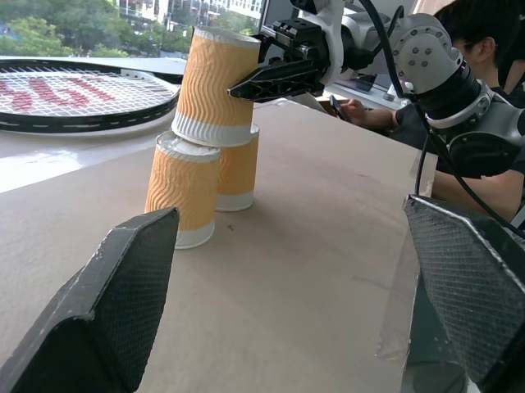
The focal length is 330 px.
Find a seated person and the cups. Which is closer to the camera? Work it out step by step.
Seated person: at (485, 33), depth ≈ 84.6 cm
Cups: at (185, 188), depth ≈ 23.7 cm
Comparison: 23.7 < 84.6
Closer to the camera: cups
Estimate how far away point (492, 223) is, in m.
0.07
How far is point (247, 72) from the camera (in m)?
0.24
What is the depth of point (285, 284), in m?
0.25
